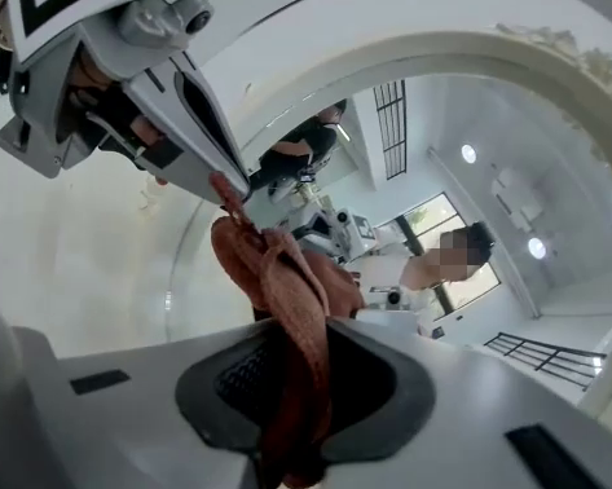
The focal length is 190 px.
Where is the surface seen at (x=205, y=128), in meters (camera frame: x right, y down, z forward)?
(-0.059, -0.065, 0.094)

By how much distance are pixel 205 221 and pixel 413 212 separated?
7.018 meters

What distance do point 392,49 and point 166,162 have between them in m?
0.276

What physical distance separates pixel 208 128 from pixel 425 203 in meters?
7.170

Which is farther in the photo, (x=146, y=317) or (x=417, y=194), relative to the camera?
(x=417, y=194)

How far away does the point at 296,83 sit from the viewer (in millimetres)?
197

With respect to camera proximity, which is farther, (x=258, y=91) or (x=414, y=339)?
(x=258, y=91)

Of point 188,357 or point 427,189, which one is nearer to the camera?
point 188,357

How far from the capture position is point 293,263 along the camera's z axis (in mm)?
104

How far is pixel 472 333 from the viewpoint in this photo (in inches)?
169.58

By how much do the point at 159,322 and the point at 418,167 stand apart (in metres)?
7.405

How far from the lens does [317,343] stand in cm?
8.8

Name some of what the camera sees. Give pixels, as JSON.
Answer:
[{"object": "cloth", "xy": [295, 320]}]

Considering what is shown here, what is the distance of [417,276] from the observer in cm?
61.2

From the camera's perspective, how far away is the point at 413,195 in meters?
5.880

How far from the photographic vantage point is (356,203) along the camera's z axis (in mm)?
6423

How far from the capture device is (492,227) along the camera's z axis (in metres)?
4.584

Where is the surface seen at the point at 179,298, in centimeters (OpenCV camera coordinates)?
(-17.5, 7.8, 24.8)
